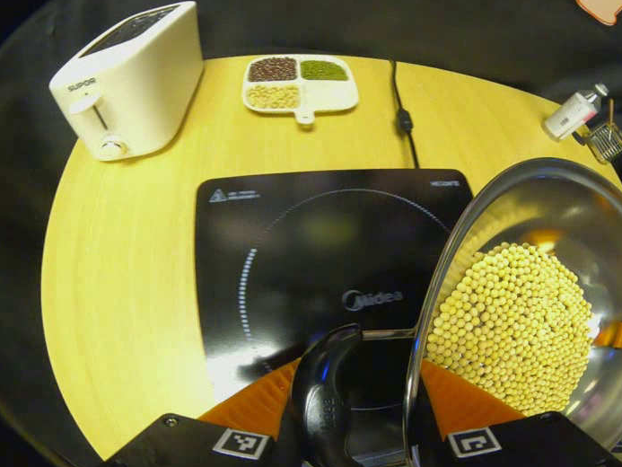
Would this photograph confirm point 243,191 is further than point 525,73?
No

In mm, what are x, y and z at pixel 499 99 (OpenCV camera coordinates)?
(377, -327, 442)

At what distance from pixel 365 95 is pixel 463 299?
35.1 centimetres

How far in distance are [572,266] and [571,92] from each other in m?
0.728

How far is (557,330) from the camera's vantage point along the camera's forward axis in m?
0.143

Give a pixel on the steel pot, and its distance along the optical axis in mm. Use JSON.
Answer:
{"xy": [578, 264], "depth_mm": 159}

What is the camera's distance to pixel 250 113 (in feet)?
1.089

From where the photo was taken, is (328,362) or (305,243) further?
(305,243)

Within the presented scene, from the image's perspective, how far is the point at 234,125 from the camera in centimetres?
32.2

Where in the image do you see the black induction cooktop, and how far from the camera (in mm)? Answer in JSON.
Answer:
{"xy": [322, 269], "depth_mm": 218}

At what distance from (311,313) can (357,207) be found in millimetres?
108

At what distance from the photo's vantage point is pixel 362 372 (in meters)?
0.169

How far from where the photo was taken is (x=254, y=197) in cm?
24.0

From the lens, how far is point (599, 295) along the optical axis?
0.486 ft

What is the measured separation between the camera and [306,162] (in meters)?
0.310

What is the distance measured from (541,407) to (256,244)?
266 millimetres

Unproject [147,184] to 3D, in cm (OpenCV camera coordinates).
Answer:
(-18.4, -6.1, 27.9)

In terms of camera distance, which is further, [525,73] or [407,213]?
[525,73]

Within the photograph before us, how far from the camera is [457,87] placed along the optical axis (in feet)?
1.400
